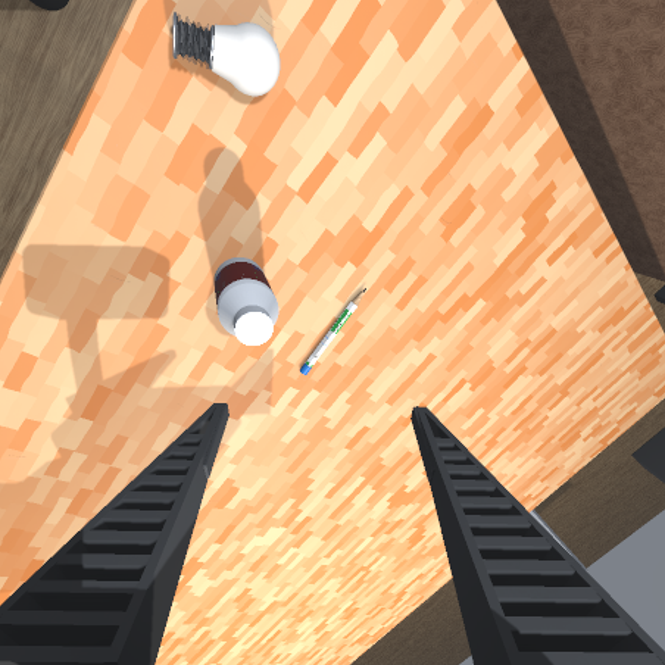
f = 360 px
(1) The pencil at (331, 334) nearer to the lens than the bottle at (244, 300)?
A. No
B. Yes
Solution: A
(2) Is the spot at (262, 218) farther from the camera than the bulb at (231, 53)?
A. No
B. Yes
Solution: B
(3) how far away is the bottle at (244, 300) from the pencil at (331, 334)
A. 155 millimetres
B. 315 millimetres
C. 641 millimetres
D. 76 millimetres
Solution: A
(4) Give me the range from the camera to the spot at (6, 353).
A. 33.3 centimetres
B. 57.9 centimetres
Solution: A
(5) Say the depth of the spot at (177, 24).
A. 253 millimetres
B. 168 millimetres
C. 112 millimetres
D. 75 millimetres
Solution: A
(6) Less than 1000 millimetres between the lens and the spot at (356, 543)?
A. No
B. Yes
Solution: B
